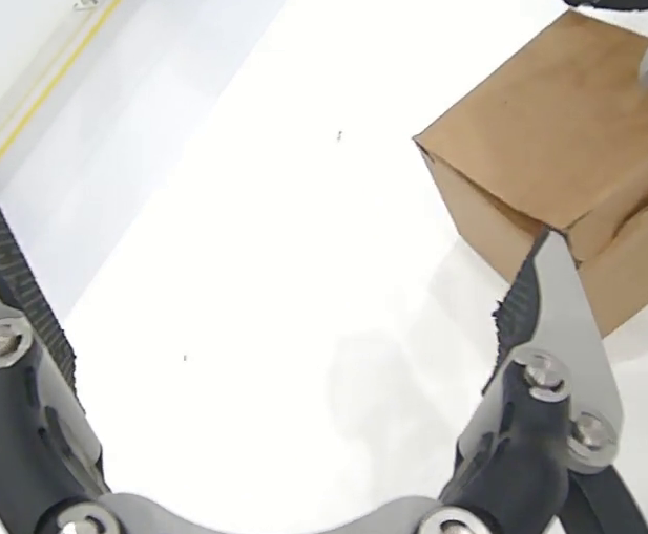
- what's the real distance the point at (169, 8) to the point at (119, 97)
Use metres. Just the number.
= 0.53
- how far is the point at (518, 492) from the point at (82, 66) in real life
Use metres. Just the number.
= 2.77
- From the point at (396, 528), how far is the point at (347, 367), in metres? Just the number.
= 0.20
